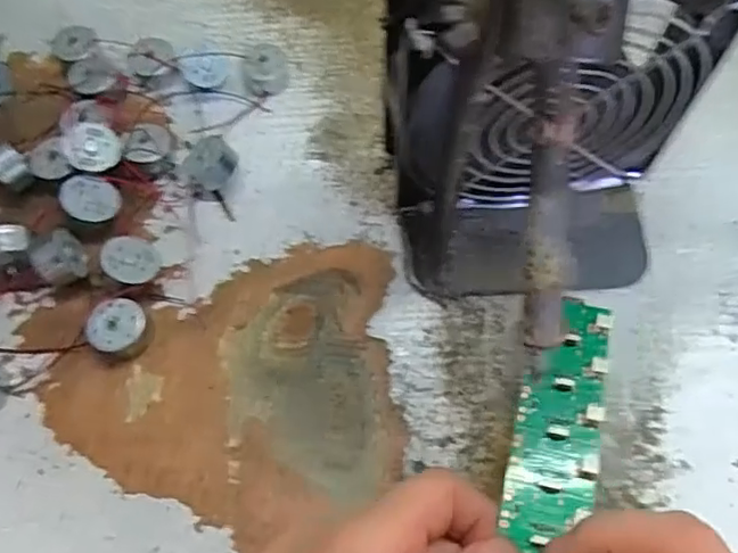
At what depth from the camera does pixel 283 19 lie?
0.37m

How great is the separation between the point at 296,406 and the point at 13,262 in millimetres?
140

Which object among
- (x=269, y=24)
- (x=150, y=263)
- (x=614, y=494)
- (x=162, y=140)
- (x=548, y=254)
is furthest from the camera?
(x=269, y=24)

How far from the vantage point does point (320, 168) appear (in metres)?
0.33

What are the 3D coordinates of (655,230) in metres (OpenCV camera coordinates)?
(0.133, -0.021, 0.312)

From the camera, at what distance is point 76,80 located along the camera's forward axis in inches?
13.22

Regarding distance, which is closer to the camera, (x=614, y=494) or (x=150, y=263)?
(x=614, y=494)

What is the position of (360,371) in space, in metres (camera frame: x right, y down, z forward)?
(-0.004, 0.040, 0.286)

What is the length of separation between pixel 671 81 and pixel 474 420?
0.15m

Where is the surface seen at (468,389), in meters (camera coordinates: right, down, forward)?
(0.042, 0.048, 0.283)

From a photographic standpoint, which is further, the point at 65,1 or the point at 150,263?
the point at 65,1

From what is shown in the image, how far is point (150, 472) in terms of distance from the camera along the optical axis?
271 mm

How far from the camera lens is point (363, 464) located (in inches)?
10.65

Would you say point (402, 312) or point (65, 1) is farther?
point (65, 1)

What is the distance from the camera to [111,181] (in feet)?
1.03

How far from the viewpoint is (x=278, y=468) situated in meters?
0.27

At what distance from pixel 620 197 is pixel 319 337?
15.6 cm

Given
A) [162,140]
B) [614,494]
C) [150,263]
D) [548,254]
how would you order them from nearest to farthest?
[548,254] → [614,494] → [150,263] → [162,140]

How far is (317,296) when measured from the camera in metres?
0.30

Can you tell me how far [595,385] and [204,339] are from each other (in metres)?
0.16

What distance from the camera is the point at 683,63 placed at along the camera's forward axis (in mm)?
247

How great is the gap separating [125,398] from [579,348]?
18.8cm

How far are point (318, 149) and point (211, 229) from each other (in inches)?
2.62
